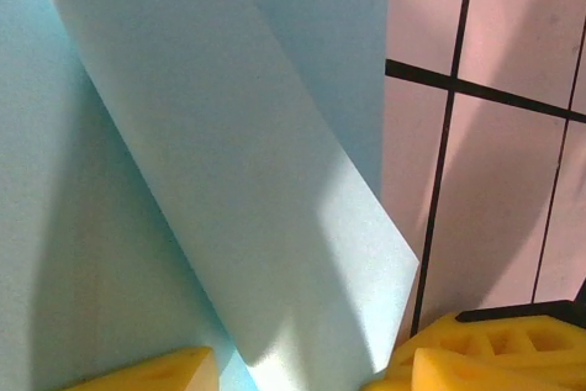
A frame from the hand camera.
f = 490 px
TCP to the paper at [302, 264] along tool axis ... 0.016 meters.
